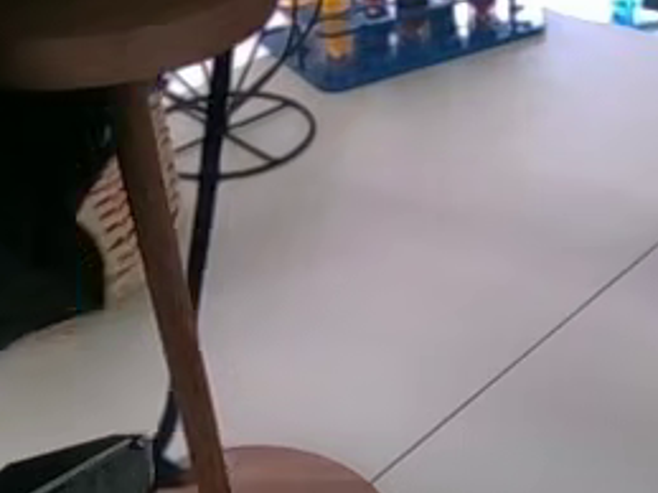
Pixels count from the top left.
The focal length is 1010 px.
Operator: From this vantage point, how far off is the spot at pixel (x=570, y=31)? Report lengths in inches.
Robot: 33.1 inches from the camera.
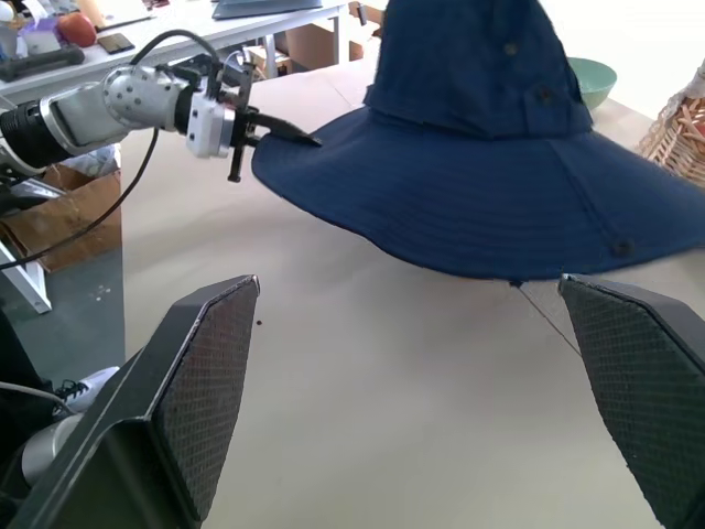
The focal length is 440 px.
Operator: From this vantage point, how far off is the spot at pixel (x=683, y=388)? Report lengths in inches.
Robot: 2.5 inches from the camera.
